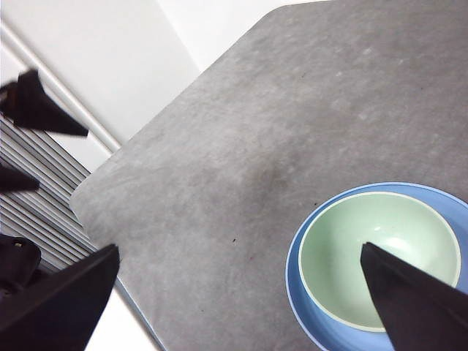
Input: Which sideways move, left or right, gets the gripper away from the bowl at column 393, row 221?
Output: left
Input: Is the plate at column 330, row 334 to the left or right of the gripper in the image?
Output: right
Input: Gripper should back off from the plate at column 330, row 334. Down or up in the image?
Output: up
Input: The bowl at column 393, row 221 remains still. In the picture, must the plate at column 330, row 334 travel down or up to get to it?
Output: up
